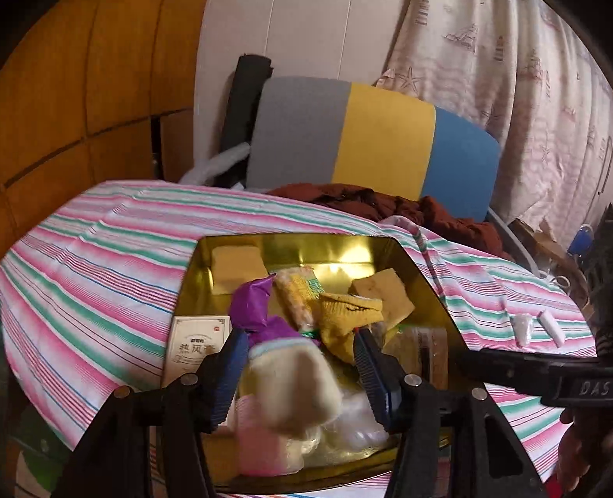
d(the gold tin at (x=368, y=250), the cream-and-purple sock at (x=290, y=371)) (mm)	229
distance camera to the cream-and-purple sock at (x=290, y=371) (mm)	155
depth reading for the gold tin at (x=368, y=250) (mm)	342
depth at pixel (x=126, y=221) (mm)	381
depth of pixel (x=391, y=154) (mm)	877
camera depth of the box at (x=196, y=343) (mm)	161
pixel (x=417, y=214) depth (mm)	770
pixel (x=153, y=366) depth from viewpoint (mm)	183
